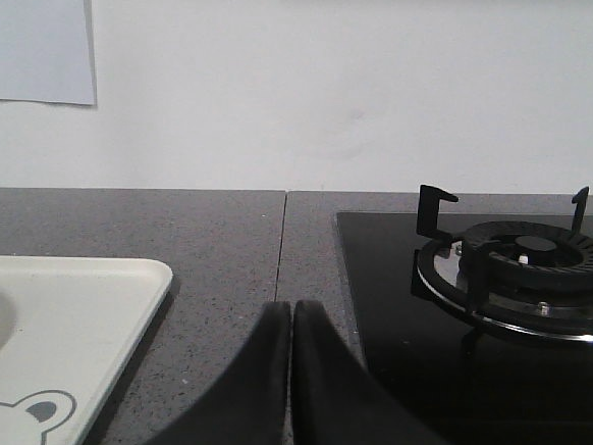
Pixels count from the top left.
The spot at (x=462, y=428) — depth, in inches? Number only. 10
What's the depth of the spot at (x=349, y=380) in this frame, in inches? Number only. 3
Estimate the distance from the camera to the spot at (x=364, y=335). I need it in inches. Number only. 14
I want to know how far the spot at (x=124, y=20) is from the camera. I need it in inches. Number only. 24
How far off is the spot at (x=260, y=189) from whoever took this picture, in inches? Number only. 27
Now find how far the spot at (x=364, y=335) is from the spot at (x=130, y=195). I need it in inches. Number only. 17
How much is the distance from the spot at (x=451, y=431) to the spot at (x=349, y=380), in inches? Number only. 8
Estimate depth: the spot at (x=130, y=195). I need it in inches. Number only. 26
